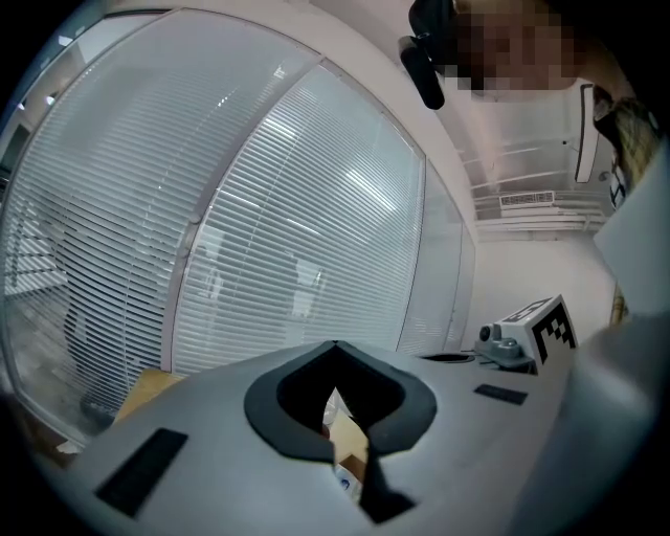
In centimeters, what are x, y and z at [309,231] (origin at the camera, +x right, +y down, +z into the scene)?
(-9.3, -12.1, 54.5)

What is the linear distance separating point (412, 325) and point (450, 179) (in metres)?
1.656

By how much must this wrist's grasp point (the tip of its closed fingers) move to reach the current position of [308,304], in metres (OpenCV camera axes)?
(-0.105, 0.081, 0.435)

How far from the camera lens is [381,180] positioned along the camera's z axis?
2.501 feet

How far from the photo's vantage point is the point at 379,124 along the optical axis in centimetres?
77.7

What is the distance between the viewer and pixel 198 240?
0.352 m

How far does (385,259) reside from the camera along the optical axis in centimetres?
77.5

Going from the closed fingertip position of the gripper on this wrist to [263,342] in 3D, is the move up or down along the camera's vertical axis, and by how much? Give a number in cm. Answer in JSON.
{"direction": "down", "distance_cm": 19.6}

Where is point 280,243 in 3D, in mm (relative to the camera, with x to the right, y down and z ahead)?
(-180, -74, 489)

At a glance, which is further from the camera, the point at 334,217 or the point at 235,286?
the point at 334,217

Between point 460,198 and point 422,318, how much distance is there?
166.8cm

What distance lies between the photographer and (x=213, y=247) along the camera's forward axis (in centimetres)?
37.7

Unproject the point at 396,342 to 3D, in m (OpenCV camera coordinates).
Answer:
(0.358, 0.456, 0.850)

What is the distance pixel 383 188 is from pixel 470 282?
217.7cm

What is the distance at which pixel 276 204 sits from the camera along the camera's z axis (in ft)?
1.575

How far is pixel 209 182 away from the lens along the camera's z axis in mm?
355

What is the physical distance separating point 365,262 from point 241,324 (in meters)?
0.538

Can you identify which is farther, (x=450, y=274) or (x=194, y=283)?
(x=450, y=274)

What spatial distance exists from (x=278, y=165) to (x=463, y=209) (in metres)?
2.239

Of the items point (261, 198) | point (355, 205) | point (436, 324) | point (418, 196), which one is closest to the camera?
point (261, 198)

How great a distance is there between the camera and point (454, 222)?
1.443m

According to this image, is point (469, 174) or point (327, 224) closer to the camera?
point (327, 224)

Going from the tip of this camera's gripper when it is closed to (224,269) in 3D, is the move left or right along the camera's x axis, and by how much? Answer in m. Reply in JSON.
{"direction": "left", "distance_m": 0.326}

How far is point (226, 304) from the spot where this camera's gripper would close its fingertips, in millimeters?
439

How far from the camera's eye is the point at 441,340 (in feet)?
4.280

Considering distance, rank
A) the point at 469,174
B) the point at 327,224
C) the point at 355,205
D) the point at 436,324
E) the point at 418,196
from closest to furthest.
the point at 327,224 < the point at 355,205 < the point at 418,196 < the point at 436,324 < the point at 469,174

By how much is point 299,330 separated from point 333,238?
14.25 inches
